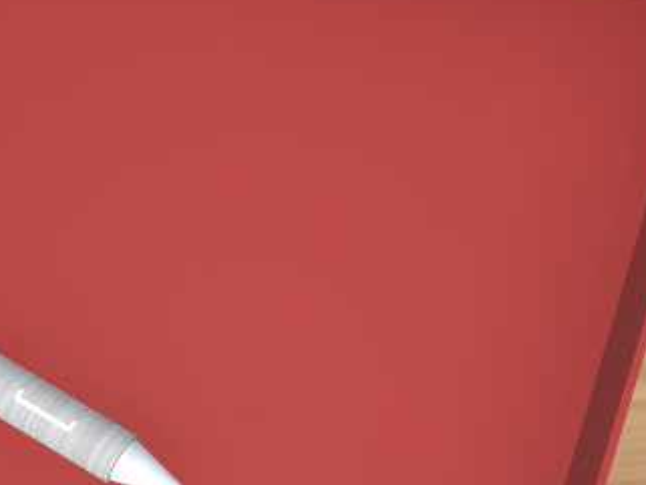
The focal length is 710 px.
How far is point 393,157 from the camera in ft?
0.691

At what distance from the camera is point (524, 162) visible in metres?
0.207

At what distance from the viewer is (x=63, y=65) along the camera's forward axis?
0.727 feet

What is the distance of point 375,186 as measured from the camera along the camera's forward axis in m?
0.210

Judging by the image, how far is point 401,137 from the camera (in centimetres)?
21.1

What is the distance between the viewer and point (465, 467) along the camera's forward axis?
0.202m

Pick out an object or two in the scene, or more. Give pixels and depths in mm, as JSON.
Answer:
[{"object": "marker", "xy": [49, 415], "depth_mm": 199}, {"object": "tray", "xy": [176, 240], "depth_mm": 215}]

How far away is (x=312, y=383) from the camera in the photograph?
0.208 m

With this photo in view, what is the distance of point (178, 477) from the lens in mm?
210
